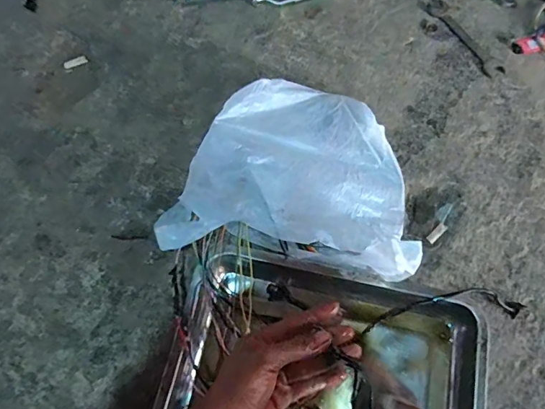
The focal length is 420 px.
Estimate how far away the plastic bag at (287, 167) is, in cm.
53.6
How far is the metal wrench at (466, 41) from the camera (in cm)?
65.6
